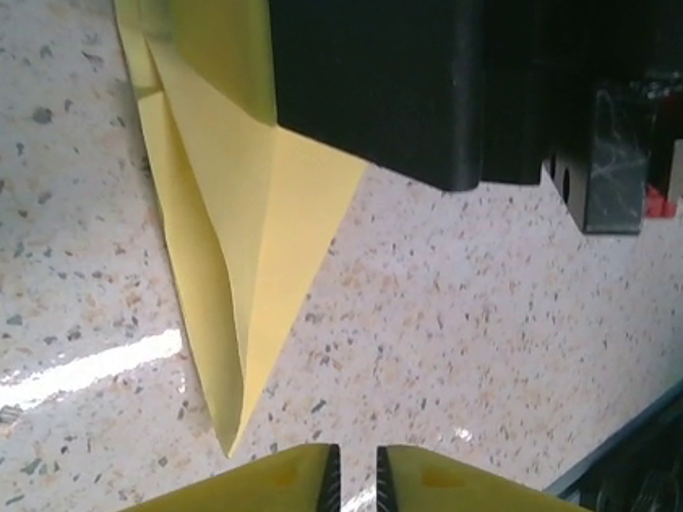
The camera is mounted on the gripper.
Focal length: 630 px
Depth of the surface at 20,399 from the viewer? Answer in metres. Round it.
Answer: 0.13 m
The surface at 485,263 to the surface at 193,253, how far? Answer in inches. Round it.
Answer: 5 in
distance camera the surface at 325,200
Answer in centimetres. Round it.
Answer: 17 cm
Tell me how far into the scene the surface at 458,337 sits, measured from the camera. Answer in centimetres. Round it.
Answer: 23 cm
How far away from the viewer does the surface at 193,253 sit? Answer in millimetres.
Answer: 151 mm
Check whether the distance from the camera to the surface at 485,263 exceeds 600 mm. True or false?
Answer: false
